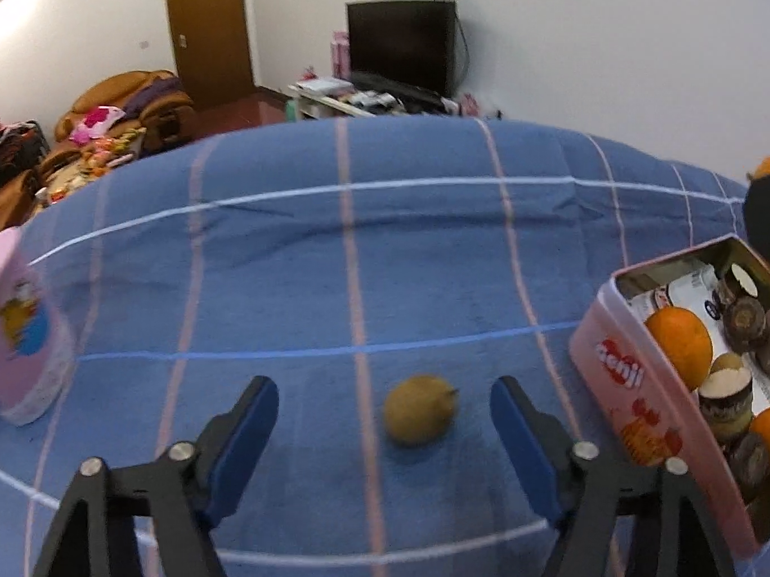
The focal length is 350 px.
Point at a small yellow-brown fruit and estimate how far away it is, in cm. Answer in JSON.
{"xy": [420, 409], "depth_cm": 11.9}
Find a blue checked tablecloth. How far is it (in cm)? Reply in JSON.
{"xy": [393, 256], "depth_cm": 18.3}
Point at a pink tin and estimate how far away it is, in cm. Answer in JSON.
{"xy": [624, 386], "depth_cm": 11.9}
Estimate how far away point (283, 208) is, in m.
0.183
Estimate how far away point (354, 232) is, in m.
0.185
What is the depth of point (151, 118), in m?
2.084
